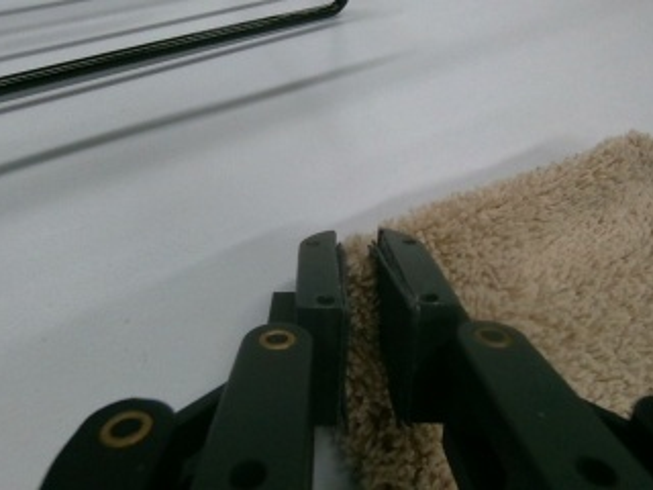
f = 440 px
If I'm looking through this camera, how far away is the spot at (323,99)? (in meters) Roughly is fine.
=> approximately 0.14m
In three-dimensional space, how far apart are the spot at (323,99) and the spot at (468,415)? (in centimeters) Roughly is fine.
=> approximately 11cm
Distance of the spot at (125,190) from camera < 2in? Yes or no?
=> no
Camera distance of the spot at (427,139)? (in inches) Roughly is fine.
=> approximately 6in
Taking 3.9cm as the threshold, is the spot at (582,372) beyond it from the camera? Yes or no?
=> yes
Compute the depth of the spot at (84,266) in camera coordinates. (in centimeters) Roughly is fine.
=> approximately 10cm
